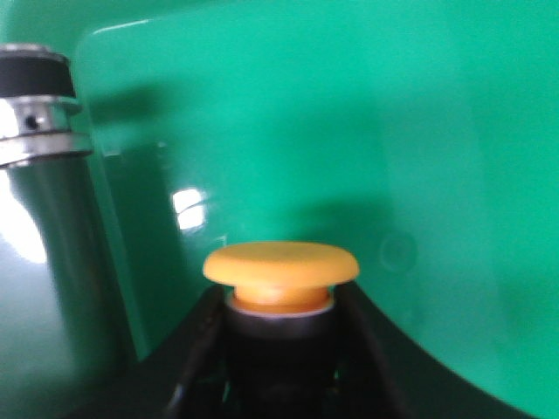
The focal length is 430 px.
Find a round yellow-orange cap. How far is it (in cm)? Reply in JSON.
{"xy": [276, 277], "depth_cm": 9.1}
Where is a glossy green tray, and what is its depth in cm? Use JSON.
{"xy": [385, 130], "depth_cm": 17.5}
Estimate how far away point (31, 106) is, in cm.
11.8
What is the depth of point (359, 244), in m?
0.174
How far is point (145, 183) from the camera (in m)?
0.168
